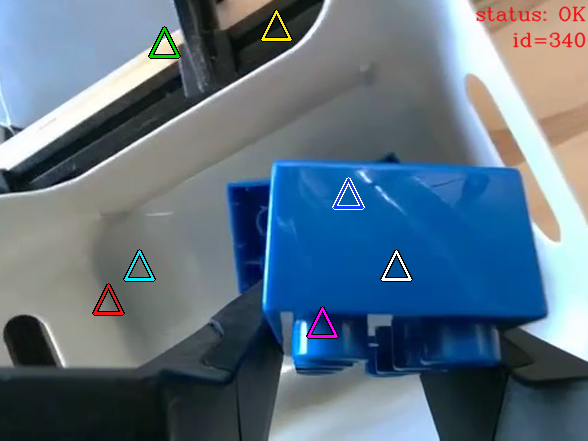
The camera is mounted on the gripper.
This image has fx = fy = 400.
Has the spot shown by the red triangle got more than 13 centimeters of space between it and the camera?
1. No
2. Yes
2. Yes
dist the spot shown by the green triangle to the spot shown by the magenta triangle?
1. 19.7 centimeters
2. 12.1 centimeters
1. 19.7 centimeters
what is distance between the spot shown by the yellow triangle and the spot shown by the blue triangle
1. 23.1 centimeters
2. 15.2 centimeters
2. 15.2 centimeters
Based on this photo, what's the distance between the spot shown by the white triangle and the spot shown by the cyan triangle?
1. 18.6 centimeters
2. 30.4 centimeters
1. 18.6 centimeters
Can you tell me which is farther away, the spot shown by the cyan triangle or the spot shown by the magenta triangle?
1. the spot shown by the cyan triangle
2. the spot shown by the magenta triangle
1. the spot shown by the cyan triangle
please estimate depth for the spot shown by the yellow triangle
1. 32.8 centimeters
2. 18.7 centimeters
2. 18.7 centimeters
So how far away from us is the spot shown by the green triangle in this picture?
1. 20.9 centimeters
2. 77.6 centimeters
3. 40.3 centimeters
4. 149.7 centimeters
1. 20.9 centimeters
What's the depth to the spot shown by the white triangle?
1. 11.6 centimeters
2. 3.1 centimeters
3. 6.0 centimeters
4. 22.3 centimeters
3. 6.0 centimeters
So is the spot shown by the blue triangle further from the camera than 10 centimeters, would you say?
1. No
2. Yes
1. No
